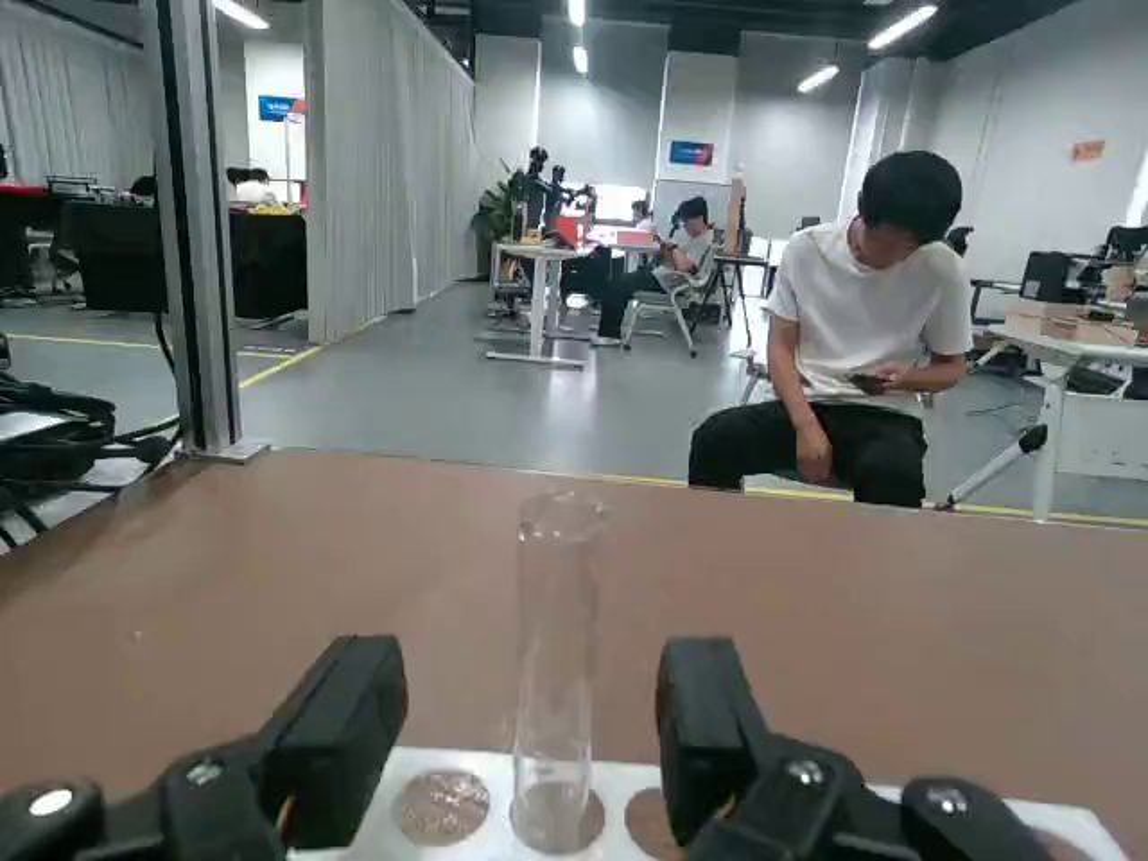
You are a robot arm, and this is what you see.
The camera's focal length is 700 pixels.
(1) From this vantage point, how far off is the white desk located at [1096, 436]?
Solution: 220.7 cm
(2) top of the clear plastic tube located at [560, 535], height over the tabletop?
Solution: 18.7 cm
